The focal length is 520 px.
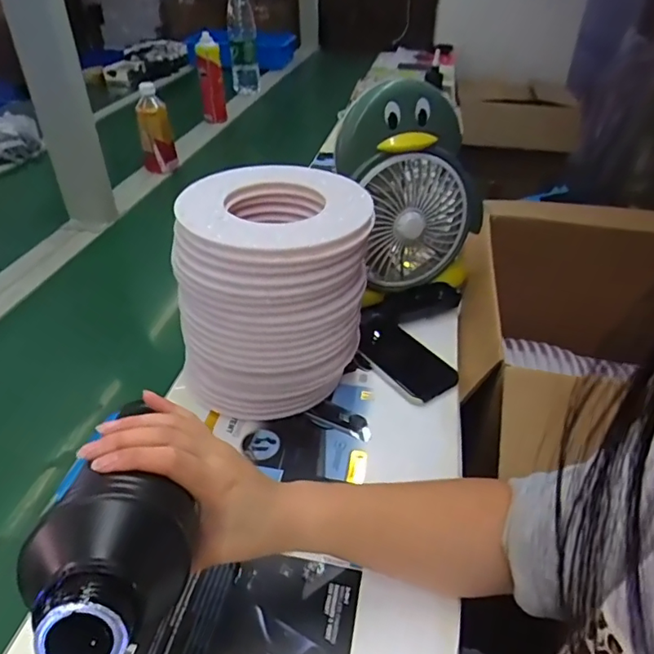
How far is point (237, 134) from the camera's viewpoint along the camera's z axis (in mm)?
1478

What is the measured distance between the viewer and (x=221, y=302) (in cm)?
48.8

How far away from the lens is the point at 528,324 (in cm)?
93.5

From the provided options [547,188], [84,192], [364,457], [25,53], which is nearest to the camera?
[364,457]

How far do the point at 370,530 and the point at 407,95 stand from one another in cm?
50.5

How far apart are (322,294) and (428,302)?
30.3 centimetres

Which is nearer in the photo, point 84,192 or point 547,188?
point 84,192

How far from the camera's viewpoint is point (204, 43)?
54.09 inches

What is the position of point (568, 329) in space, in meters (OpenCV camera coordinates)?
(0.430, 0.004, 0.928)

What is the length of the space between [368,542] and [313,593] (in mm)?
82

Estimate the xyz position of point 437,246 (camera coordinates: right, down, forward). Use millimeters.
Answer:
(164, -119, 774)

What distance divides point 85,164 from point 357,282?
0.65m

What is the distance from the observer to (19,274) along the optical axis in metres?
0.84

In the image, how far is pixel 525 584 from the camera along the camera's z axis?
15.28 inches

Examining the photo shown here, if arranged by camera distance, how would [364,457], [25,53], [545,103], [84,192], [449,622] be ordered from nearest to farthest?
[449,622]
[364,457]
[25,53]
[84,192]
[545,103]

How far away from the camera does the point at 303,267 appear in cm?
47.2

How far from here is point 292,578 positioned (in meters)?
0.45

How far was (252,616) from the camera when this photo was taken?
42.2 centimetres

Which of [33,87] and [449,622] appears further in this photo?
[33,87]

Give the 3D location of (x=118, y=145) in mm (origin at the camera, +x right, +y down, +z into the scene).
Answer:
(-826, -719, 2066)

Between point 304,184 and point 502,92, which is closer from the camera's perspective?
point 304,184

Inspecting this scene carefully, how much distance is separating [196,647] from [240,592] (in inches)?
2.02

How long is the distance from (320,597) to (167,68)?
2.21m
